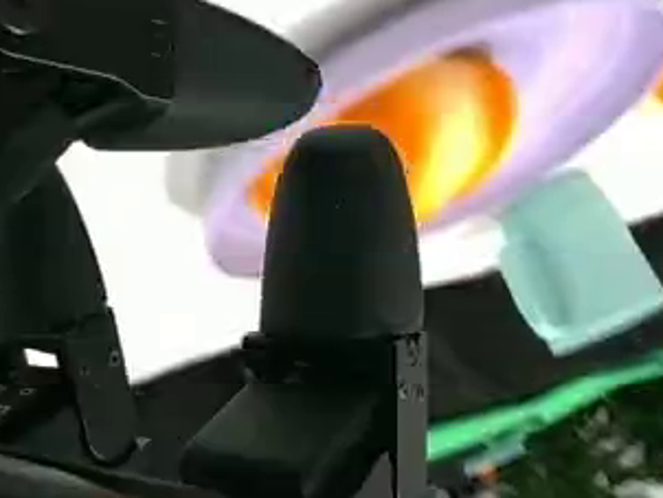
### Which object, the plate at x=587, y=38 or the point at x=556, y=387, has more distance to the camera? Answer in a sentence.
Looking at the plate at x=587, y=38 and the point at x=556, y=387, the one further back is the point at x=556, y=387.

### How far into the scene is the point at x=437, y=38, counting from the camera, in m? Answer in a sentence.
The distance between the lens and the point at x=437, y=38 is 0.253 m.

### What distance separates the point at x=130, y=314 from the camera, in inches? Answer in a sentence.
Measured from the camera, the point at x=130, y=314 is 16.6 in away.

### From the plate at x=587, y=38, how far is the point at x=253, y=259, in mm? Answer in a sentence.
A string stretched from the plate at x=587, y=38 to the point at x=253, y=259 would measure 160 mm.

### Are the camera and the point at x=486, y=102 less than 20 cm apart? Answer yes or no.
No

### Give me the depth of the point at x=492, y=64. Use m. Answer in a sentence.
The camera sees the point at x=492, y=64 at a depth of 0.319 m.

